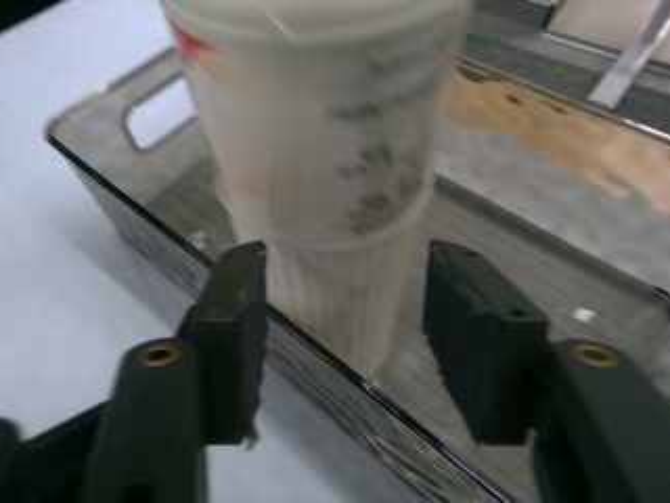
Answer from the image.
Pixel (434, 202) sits 26.1 cm from the camera.
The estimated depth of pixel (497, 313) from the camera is 7.4 cm.
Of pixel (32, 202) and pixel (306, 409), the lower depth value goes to pixel (306, 409).
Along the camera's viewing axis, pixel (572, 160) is 21.2 cm out.
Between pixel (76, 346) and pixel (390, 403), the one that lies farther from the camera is pixel (76, 346).
